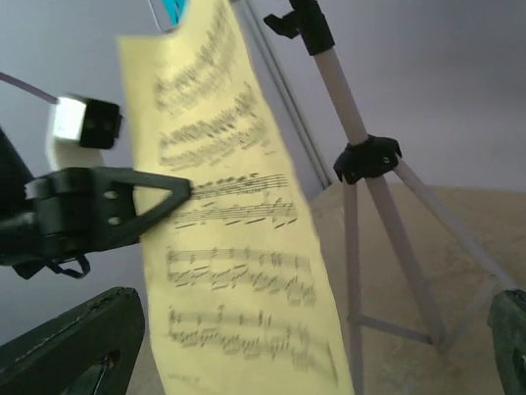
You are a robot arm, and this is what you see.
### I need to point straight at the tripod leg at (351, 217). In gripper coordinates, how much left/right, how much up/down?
Right by 32 mm, down by 122 mm

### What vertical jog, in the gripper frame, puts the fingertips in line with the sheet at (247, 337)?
Down by 132 mm

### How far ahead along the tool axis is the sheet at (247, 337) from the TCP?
106 mm

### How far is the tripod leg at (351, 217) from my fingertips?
270 mm

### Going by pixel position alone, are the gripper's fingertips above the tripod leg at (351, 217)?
No

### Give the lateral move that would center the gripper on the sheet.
Left by 45 mm

